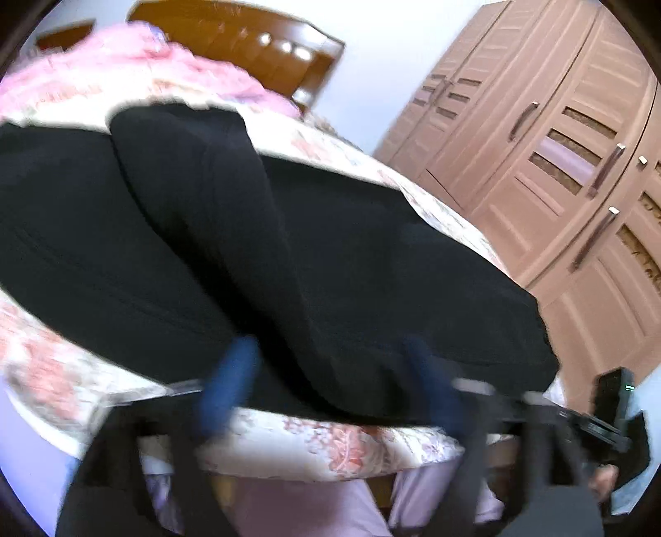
In this image, the depth of pixel <328, 265> is roughly 201 millimetres.
From the lens, the floral bedsheet at <314, 442> is about 115 millimetres away.
Between pixel <326, 210> and pixel <401, 407>, the nearer to the camera turns out to be pixel <401, 407>.
The Euclidean distance from the floral bedsheet at <314, 442> to pixel <235, 260> measures 106 millimetres.
